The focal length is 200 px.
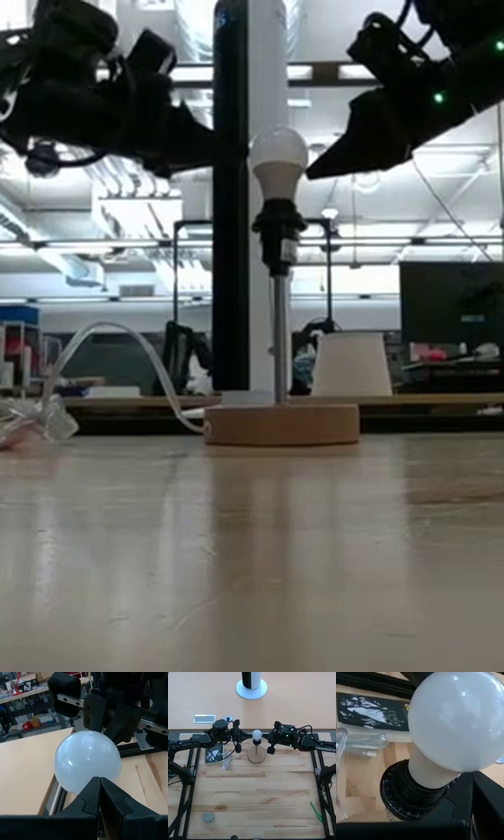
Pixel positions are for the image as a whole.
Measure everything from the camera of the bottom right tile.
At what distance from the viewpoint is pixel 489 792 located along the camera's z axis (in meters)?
0.08

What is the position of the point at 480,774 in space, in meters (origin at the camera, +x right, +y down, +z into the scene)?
(0.029, 0.009, 0.097)

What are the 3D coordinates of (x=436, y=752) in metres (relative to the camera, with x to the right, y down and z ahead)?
(0.009, -0.002, 0.109)

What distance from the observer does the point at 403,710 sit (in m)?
0.52

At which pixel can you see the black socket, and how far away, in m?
(407,799), 0.187 m

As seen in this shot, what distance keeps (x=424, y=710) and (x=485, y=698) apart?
0.03 m

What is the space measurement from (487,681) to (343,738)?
1.159 feet

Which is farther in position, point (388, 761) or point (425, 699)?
point (388, 761)

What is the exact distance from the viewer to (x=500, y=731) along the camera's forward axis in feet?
0.34

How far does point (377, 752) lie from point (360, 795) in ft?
0.33

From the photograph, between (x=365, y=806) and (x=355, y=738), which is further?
(x=355, y=738)

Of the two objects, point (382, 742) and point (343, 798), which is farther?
point (382, 742)

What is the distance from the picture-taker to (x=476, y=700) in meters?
0.10

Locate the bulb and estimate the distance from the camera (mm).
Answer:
(461, 718), 100 mm

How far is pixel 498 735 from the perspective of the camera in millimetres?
103

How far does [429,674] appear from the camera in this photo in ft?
0.43

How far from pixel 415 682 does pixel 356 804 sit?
0.26 metres

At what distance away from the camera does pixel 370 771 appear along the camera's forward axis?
0.40m

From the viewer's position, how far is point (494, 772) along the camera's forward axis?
1.650 ft
